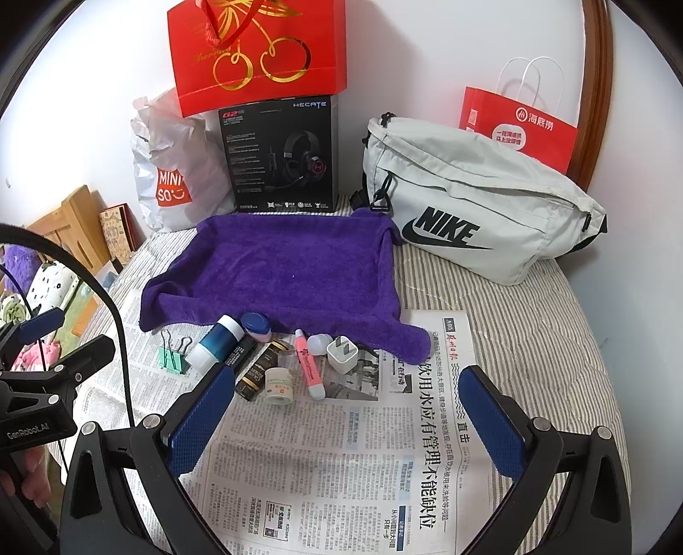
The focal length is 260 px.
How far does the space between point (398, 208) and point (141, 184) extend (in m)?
0.517

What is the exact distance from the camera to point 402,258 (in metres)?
0.409

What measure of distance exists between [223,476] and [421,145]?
47.6 cm

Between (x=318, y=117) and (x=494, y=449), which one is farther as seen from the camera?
(x=318, y=117)

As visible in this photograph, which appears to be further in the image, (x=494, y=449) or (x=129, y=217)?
(x=129, y=217)

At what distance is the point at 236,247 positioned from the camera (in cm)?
42.2

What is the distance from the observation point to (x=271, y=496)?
177 mm

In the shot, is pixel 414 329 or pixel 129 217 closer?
pixel 414 329

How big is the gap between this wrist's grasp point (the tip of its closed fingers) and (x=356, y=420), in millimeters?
141

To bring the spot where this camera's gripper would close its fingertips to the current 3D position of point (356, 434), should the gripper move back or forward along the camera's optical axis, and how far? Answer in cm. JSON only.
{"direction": "forward", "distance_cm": 9.5}

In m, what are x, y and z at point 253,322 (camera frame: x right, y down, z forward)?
(-0.106, 0.034, 0.280)

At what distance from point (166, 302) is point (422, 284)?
0.367m

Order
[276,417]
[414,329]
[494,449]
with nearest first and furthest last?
1. [494,449]
2. [276,417]
3. [414,329]

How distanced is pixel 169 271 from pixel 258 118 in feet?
0.965

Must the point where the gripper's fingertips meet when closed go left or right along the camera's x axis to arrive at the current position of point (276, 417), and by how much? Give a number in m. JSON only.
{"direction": "left", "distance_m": 0.073}

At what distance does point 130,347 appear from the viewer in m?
0.280

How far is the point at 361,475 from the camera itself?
0.193 metres

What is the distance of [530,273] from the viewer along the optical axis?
389mm

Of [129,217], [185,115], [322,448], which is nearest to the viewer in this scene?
[322,448]

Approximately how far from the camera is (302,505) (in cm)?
17.4

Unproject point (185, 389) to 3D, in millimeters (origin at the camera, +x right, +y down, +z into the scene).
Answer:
(-190, 115, 249)

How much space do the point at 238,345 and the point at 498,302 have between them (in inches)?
14.20

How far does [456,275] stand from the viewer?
1.257 feet

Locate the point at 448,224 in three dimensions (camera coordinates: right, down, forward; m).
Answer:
(0.144, -0.096, 0.347)

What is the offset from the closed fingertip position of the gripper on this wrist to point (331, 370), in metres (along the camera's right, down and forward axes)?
(-0.019, 0.050, 0.149)

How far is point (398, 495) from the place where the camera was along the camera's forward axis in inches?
7.11

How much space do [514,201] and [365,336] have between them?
27.5 cm
